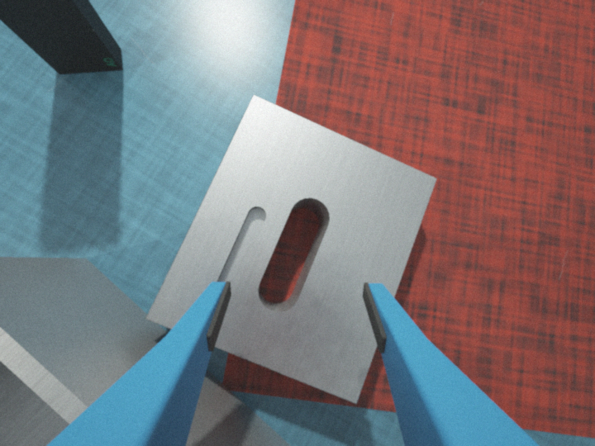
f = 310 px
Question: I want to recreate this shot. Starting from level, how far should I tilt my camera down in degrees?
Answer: 81 degrees

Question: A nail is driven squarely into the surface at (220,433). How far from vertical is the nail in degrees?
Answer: 90 degrees

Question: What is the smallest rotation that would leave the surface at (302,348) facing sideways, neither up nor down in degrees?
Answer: 90 degrees

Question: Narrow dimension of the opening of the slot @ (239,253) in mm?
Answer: 10 millimetres

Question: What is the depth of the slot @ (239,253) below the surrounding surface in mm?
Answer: 6 millimetres

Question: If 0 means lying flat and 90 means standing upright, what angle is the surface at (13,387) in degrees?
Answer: 0 degrees

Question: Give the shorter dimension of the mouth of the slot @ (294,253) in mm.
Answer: 23 millimetres

